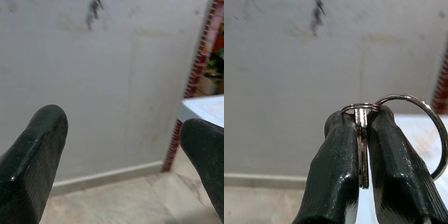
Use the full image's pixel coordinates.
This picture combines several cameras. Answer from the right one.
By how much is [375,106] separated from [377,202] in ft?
0.144

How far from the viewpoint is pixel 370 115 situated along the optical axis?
94mm

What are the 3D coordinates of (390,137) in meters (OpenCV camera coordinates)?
(0.020, 0.009, 0.070)

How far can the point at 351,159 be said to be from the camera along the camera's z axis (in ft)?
0.205

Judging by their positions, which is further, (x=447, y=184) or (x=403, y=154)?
(x=447, y=184)

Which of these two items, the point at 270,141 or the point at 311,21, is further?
the point at 270,141

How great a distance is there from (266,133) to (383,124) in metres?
0.884

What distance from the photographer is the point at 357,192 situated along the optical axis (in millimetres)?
62

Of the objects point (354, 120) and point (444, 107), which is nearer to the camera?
point (354, 120)

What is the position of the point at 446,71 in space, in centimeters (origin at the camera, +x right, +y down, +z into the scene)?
(40.2, -14.9, 66.7)

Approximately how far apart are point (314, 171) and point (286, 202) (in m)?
1.047

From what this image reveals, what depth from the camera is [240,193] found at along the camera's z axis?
1.027 metres

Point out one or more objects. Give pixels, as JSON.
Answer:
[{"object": "steel ring", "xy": [440, 135]}]

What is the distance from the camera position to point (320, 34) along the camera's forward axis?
67.0 centimetres

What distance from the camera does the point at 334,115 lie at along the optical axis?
3.72 inches

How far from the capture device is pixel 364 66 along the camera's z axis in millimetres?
720

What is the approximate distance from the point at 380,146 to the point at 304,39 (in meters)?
0.688

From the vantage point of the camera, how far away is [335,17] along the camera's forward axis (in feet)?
2.102
